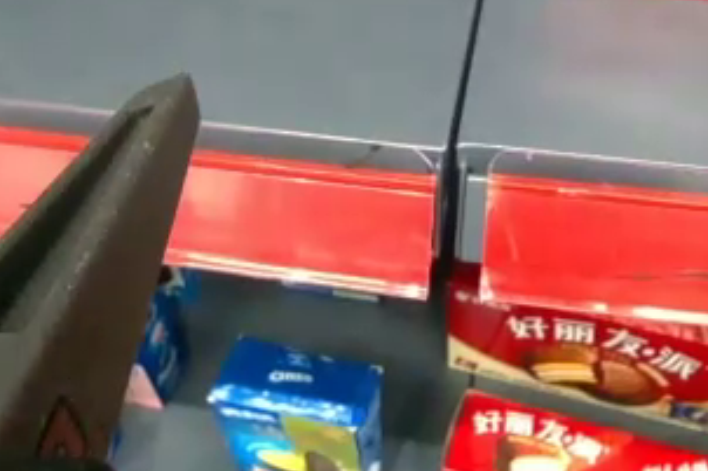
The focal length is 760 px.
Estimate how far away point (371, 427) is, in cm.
50.8
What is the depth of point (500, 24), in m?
0.298
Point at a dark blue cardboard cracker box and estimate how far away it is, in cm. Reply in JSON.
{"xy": [296, 399], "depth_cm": 49.0}
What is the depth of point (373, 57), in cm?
28.2
